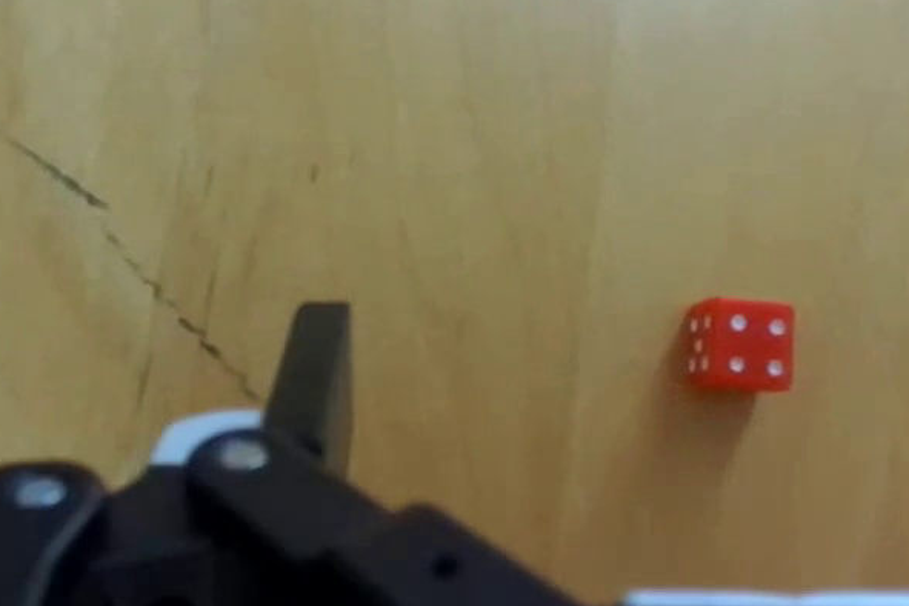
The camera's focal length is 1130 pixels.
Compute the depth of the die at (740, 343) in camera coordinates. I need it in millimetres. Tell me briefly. The die at (740, 343) sits 201 millimetres from the camera.
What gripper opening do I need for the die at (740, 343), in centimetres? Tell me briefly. The width of the die at (740, 343) is 1.9 centimetres.
